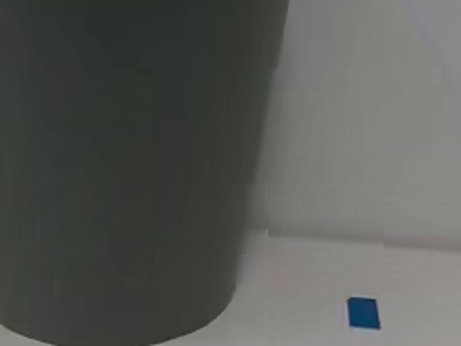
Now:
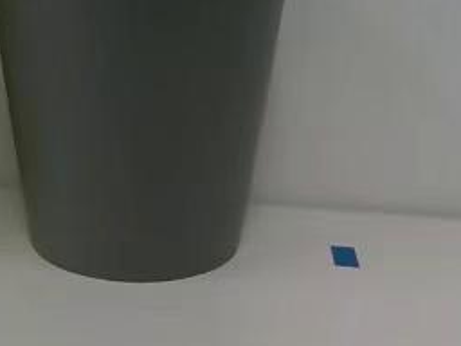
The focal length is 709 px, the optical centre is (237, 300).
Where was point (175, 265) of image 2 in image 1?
[145, 327]
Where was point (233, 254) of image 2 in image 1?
[223, 306]
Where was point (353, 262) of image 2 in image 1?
[373, 315]
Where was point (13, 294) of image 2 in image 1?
out of view
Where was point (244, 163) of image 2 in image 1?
[236, 199]
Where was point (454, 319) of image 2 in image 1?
out of view
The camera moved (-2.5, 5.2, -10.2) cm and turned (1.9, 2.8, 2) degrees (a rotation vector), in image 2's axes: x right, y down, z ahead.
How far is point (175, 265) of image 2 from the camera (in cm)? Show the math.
In image 1: (145, 327)
Lens distortion: small
Without the rotation = (145, 327) rotated by (-1.9, -2.8, -2) degrees = (111, 355)
Disparity in y = 355 - 265 = 90 px
Pixels from centre = 355 - 300 = 55 px
Depth = (focal length * move down - pixels from centre * move ahead) / disparity = (709 * 5.2 - 55 * (-10.2)) / 90 = (3686.8 - (-561)) / 90 = 4247.8 / 90 = 47.2 cm
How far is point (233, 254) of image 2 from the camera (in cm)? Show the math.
In image 1: (223, 306)
Lens distortion: small
Without the rotation = (223, 306) rotated by (-1.9, -2.8, -2) degrees = (189, 331)
Disparity in y = 331 - 254 = 77 px
Pixels from centre = 331 - 300 = 31 px
Depth = (focal length * move down - pixels from centre * move ahead) / disparity = (709 * 5.2 - 31 * (-10.2)) / 77 = (3686.8 - (-316.2)) / 77 = 4003 / 77 = 52.0 cm
